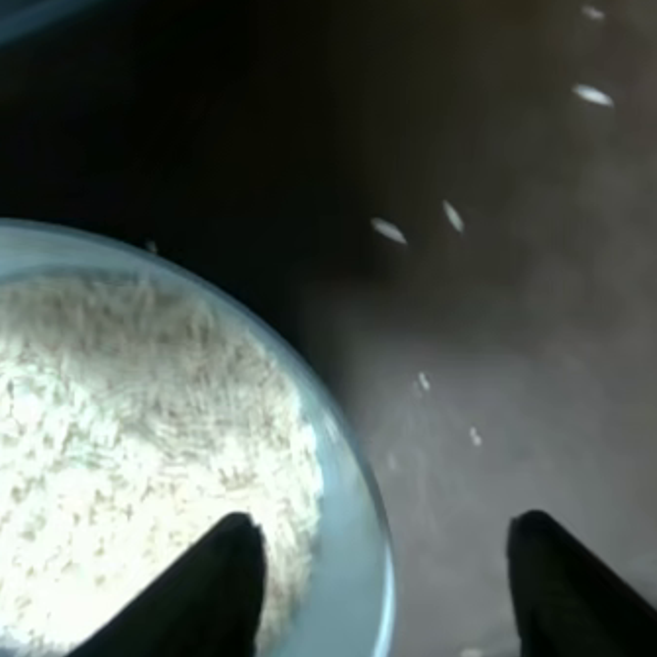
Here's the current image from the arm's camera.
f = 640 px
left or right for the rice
left
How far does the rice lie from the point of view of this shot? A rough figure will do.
5 inches
